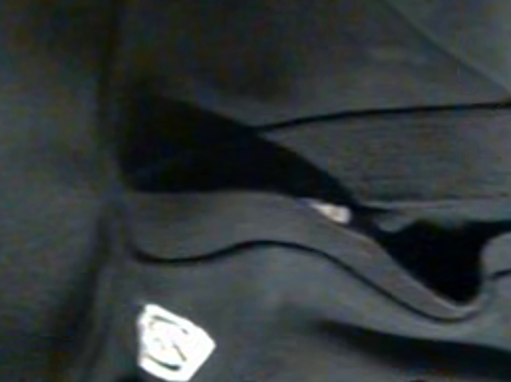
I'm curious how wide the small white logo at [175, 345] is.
0.6 in
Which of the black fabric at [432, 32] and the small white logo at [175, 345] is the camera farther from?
The black fabric
